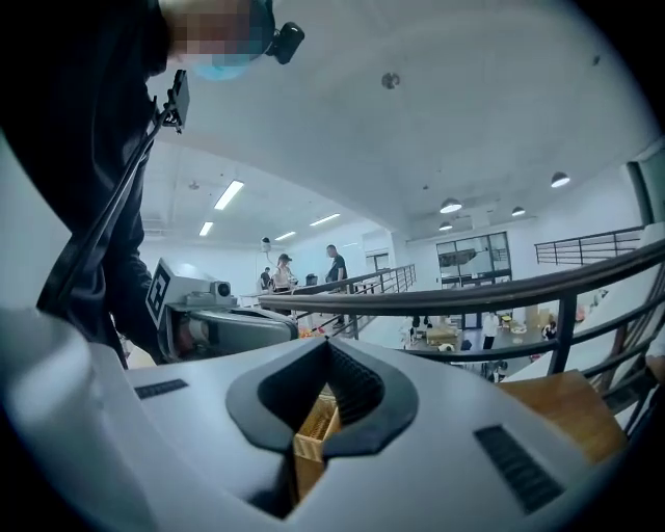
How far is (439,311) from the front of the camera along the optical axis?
44.2cm

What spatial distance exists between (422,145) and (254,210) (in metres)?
5.276

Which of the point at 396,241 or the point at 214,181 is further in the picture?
the point at 396,241

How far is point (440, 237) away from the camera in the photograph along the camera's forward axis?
6.463m

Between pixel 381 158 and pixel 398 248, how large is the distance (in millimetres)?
3422

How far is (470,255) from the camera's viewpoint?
591.2 cm

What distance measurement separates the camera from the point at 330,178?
77.51 inches

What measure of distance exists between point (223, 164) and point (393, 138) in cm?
350.5

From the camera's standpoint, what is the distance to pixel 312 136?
169.0 cm

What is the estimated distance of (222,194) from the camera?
8.465 feet

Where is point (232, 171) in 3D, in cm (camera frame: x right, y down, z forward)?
(-226.3, -208.7, 296.1)

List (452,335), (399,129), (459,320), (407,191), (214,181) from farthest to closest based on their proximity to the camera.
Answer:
(459,320), (452,335), (407,191), (214,181), (399,129)

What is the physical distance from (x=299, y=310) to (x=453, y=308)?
28.72 inches

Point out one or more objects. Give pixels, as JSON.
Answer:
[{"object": "woven wicker holder", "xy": [314, 427]}]

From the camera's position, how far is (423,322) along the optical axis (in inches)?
278.25

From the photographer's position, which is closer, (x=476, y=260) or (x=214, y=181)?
(x=214, y=181)

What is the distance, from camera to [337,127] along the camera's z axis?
216.3 cm

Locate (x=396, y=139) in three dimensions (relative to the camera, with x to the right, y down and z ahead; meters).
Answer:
(1.281, -2.404, 2.470)
